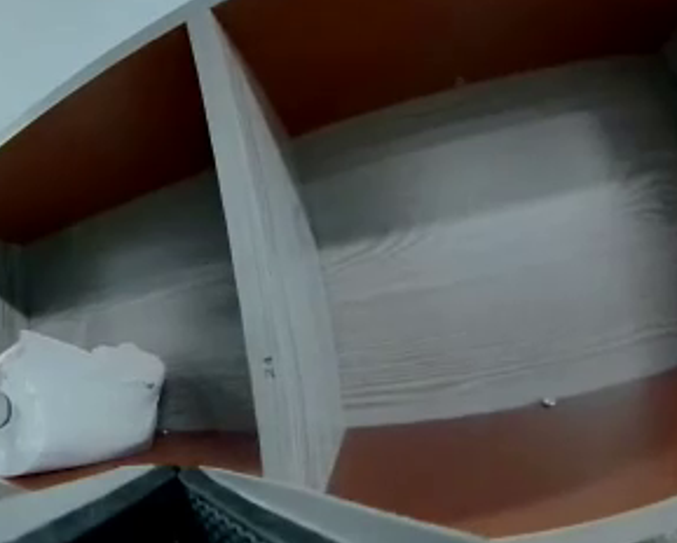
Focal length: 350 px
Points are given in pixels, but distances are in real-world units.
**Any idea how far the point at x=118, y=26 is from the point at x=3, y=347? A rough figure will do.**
around 38 centimetres

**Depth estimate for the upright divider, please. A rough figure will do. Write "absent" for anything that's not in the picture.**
around 11 centimetres

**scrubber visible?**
nope

